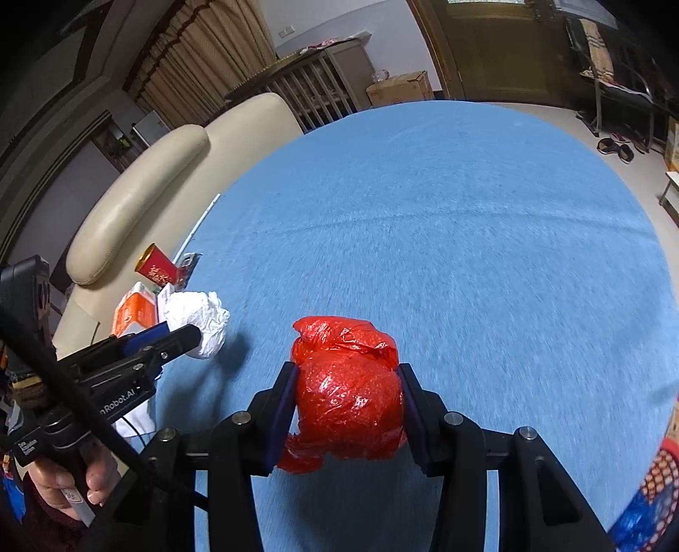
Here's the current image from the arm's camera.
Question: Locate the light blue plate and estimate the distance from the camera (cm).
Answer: Not in this picture.

